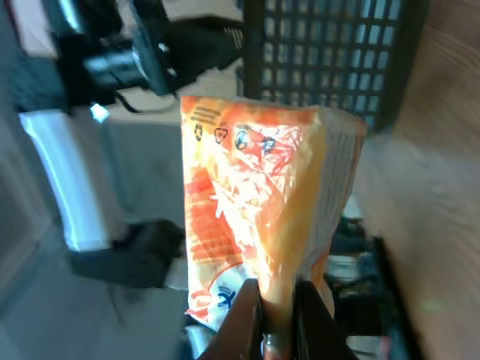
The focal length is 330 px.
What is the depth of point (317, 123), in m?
0.07
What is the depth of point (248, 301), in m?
0.08
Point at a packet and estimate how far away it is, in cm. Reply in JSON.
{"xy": [263, 190], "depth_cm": 7.3}
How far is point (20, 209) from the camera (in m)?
2.12
